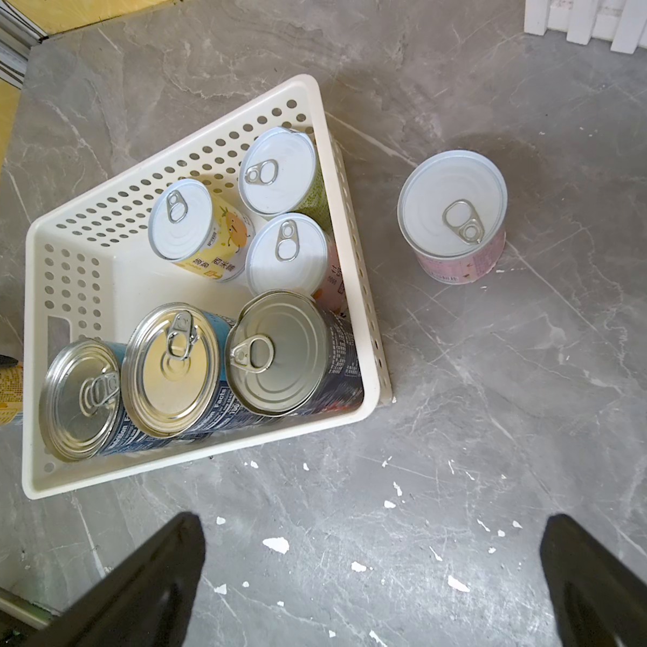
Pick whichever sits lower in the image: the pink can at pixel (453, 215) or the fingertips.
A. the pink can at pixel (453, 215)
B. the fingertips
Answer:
B.
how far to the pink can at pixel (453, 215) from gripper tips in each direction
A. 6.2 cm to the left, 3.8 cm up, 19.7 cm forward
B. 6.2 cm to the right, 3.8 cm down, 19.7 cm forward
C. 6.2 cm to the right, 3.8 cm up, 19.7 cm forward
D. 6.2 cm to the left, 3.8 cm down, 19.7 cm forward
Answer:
C.
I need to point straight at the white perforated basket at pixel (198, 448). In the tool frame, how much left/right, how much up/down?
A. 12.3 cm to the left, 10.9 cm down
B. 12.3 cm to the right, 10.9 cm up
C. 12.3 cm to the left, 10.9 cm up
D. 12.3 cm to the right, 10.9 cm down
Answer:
A.
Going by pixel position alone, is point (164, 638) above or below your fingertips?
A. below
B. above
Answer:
A.
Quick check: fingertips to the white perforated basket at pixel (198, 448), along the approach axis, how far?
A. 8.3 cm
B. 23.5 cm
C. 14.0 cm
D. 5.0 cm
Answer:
C.
